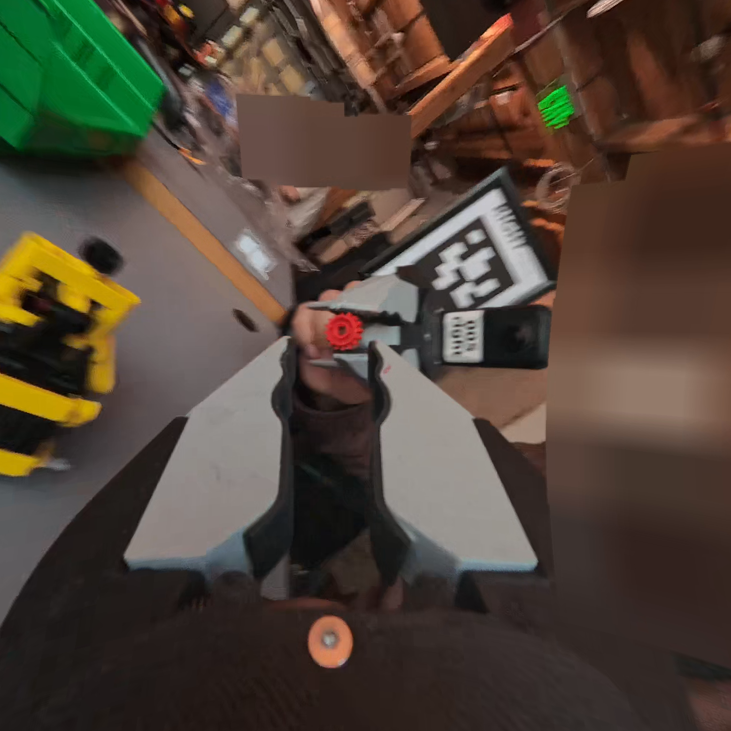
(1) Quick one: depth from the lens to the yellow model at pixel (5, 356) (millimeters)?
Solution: 113 mm
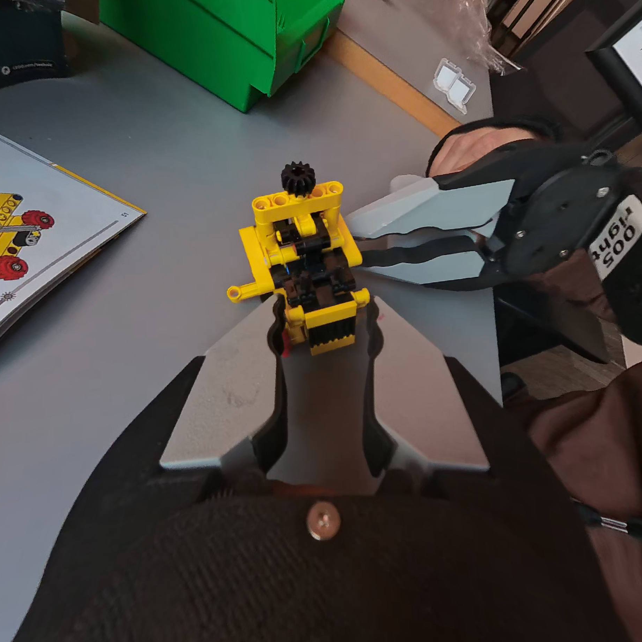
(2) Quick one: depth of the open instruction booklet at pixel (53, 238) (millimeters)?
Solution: 134 mm
